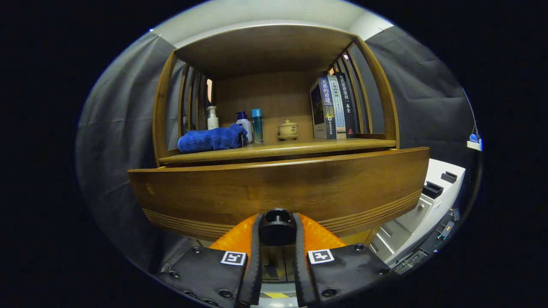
Operator: Determine whether the little lidded cup @ (288, 129) or the drawer @ (278, 192) is closer to the camera.
Robot: the drawer
Operator: Next, the distance between the little lidded cup @ (288, 129) and the blue towel @ (211, 139). In inches, please.
Robot: approximately 11.8 in
Operator: Can you see whether the pump bottle @ (211, 118) or the countertop @ (278, 150) is farther from the camera?
Robot: the pump bottle
Operator: From this vantage point, how far off is the blue towel @ (211, 139) (inches)?
Robot: approximately 12.6 in
